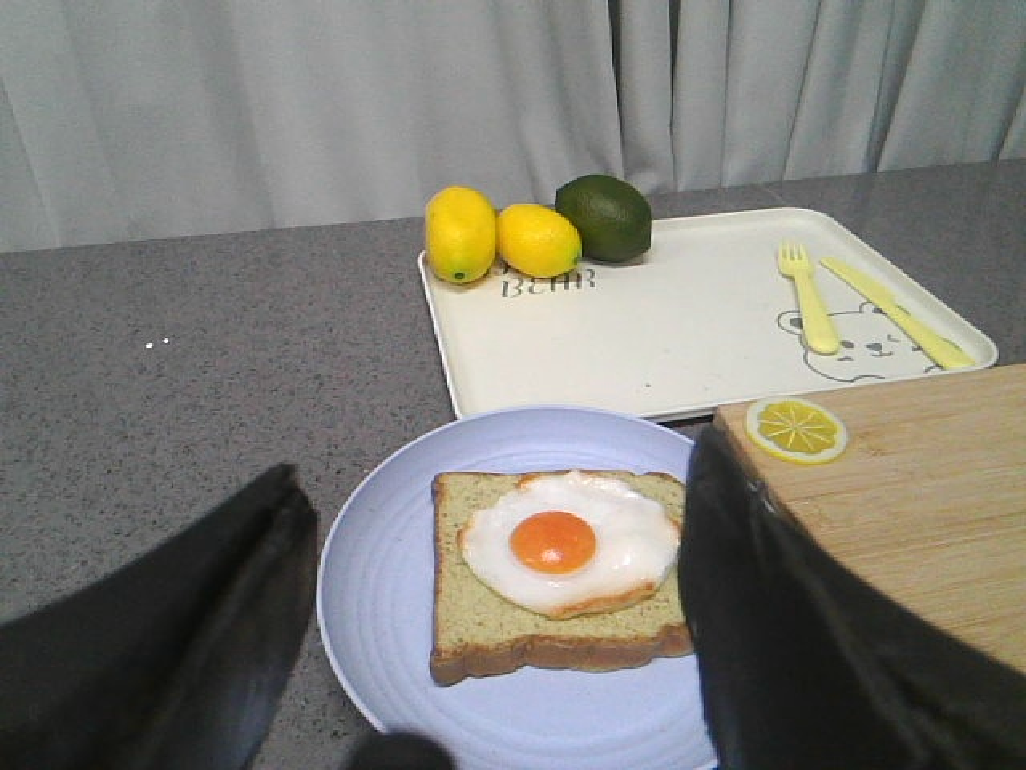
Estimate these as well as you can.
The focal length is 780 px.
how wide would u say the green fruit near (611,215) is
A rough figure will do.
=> 2 inches
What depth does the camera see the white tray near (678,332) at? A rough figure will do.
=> 23 inches
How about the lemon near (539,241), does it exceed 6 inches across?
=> No
